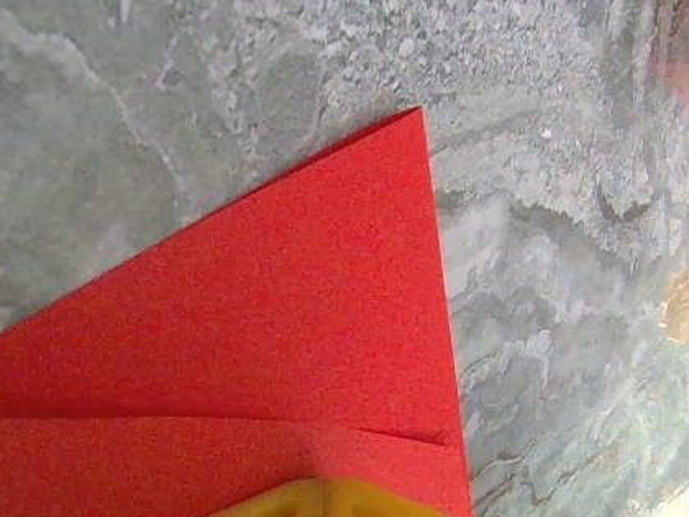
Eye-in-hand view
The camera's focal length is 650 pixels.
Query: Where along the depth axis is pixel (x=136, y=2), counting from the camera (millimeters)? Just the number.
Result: 60
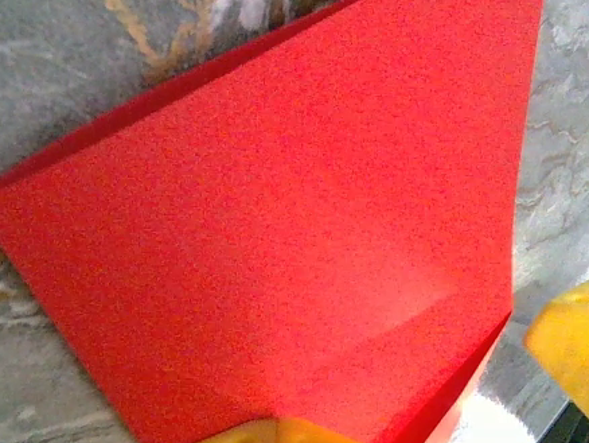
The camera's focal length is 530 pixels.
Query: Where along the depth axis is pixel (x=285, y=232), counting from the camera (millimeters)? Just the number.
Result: 72
